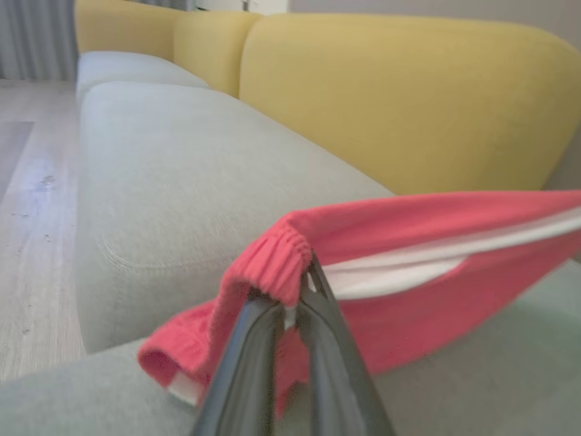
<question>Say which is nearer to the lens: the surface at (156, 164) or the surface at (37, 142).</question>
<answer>The surface at (156, 164)</answer>
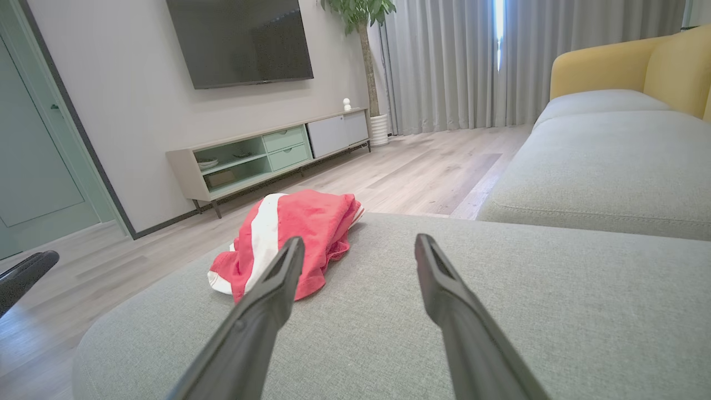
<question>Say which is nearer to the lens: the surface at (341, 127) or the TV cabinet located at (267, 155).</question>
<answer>The TV cabinet located at (267, 155)</answer>
